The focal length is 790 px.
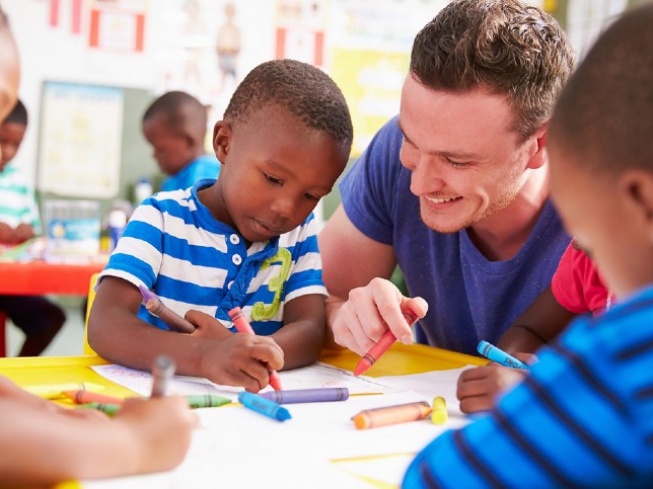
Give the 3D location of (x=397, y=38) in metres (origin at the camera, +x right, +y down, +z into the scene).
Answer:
(0.41, -1.19, 4.60)

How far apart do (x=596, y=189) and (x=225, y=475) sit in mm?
338

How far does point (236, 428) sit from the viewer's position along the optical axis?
0.72 m

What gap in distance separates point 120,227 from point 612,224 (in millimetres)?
2311

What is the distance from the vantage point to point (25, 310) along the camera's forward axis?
107 inches

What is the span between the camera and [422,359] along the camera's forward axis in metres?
1.15

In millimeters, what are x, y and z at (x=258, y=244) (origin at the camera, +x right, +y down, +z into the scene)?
(-102, 0, 1181)

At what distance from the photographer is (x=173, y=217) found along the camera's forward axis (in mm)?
1126

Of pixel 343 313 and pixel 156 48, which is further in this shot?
pixel 156 48

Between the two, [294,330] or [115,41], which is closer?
[294,330]

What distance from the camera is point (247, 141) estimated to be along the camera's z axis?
116 centimetres

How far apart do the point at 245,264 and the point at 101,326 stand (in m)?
0.23

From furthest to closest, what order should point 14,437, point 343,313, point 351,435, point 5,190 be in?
point 5,190 > point 343,313 > point 351,435 > point 14,437

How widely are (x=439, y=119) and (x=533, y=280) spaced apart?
1.10 feet

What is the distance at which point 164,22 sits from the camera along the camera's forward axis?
422cm

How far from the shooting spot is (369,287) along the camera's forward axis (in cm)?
101

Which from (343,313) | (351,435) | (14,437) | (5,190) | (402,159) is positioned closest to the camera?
(14,437)

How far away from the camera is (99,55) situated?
412cm

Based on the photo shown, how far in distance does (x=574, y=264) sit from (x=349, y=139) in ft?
1.22

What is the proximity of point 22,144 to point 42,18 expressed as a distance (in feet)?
2.09

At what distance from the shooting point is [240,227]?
1.14 metres

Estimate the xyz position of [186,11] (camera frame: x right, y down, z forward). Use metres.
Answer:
(-0.75, -1.25, 4.25)

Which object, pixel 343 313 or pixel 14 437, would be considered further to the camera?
pixel 343 313
